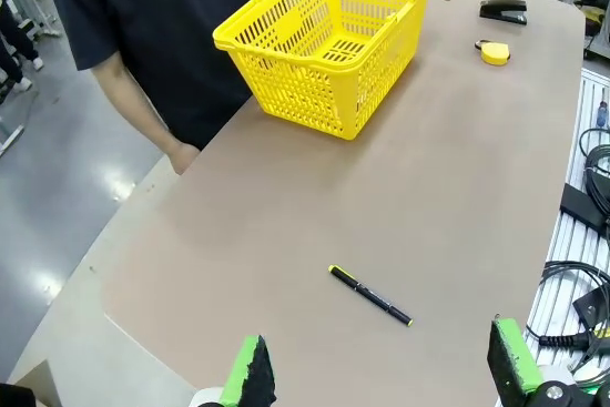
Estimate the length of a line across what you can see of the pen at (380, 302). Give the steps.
Physical size ≈ 13.3 cm
Edge pixels: (329, 266), (411, 324)
Size in pixels = √((411 - 329)² + (324 - 266)²) = 100 px
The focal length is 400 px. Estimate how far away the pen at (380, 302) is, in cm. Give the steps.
Depth = focal length × physical size / size in pixels = 400 × 13.3 / 100 = 53.2 cm
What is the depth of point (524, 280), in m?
0.514
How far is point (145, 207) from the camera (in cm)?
178.0
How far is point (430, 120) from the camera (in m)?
0.678
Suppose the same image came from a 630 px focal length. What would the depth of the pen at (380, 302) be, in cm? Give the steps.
Depth = focal length × physical size / size in pixels = 630 × 13.3 / 100 = 83.8 cm
